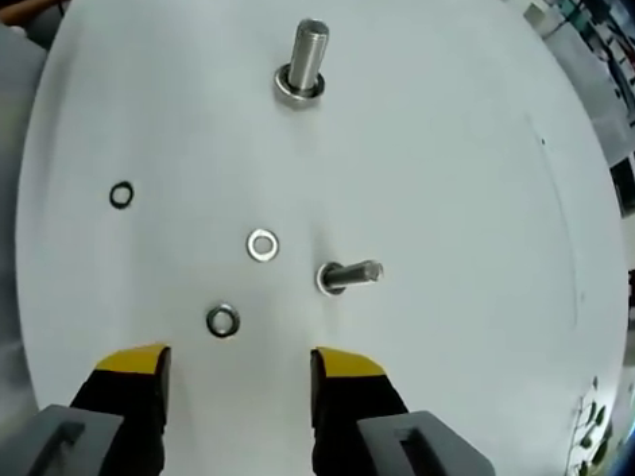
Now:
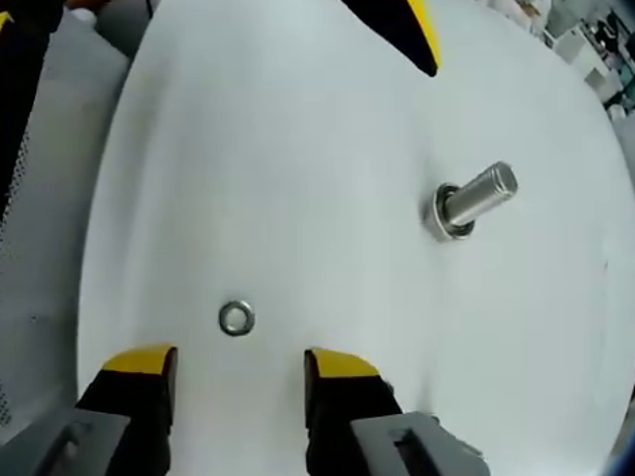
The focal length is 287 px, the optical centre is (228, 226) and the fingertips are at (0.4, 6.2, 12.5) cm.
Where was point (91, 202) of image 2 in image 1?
[20, 168]
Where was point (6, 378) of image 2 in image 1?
out of view
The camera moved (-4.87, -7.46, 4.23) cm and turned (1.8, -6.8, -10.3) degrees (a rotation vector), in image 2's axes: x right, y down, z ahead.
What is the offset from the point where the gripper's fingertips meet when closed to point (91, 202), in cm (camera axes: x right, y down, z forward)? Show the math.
Match in image 1: (20, 168)
Lens distortion: too large to triangulate
Depth ~ 19.3 cm
Right of the camera ~ -10.1 cm
Down from the camera ~ -1.7 cm
From the fingertips = (right, down, depth) - fingertips = (-10.1, -1.7, 19.3) - (0.4, 6.2, 12.5) = (-10.5, -7.9, 6.8) cm
If I closed now, would that point be between the fingertips? no
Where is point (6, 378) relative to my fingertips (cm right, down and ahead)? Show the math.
Match in image 1: out of view, so can't triangulate
Depth ~ 13.9 cm
Right of the camera ~ -16.3 cm
Down from the camera ~ 11.1 cm
From the fingertips = (right, down, depth) - fingertips = (-16.3, 11.1, 13.9) - (0.4, 6.2, 12.5) = (-16.7, 4.9, 1.4) cm
If I closed now, would that point be between the fingertips? no
